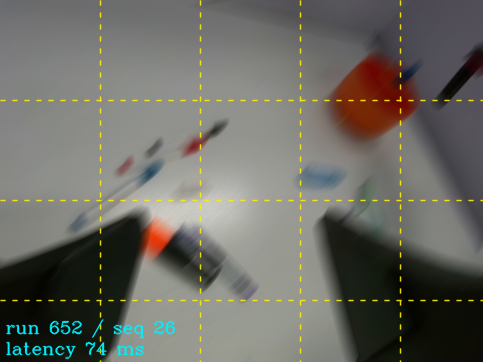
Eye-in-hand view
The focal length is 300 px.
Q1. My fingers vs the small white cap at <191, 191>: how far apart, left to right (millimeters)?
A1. left 65 mm

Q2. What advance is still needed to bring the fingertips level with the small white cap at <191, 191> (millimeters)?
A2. approximately 167 mm

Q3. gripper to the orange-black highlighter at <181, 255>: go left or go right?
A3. left

